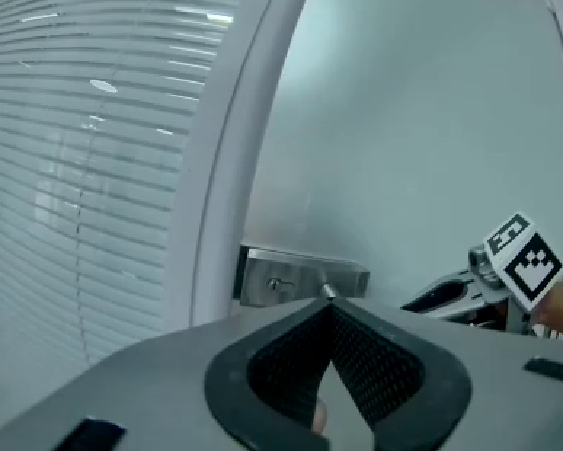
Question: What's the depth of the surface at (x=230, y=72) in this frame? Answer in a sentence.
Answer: It's roughly 7.5 inches from the lens.

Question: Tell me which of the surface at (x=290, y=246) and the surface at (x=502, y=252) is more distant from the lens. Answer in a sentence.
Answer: The surface at (x=290, y=246), it's more distant.

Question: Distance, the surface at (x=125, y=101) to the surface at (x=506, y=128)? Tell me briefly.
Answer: Around 23.2 inches, point to point.

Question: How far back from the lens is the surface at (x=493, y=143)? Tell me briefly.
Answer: Maybe 10.0 inches.

